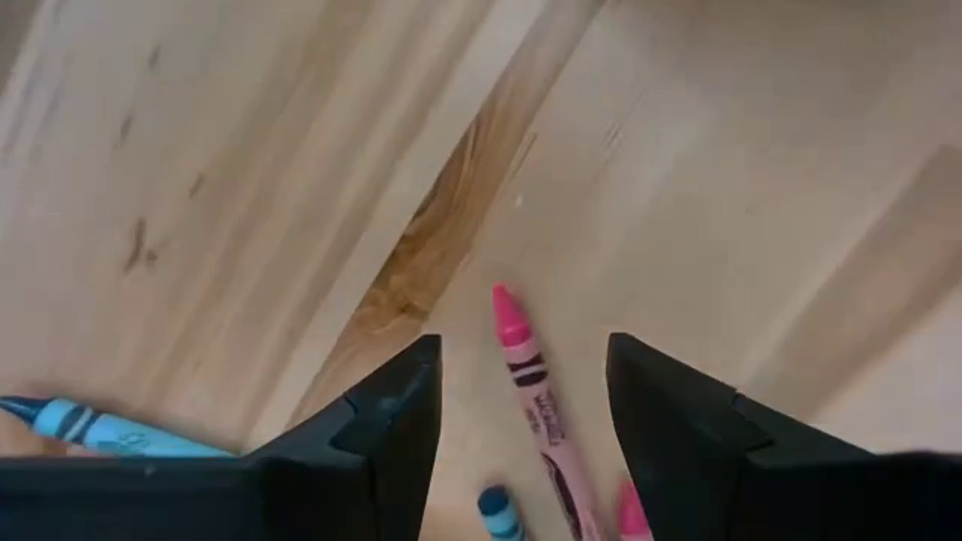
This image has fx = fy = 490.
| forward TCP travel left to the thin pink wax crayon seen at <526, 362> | 0.3 inches |
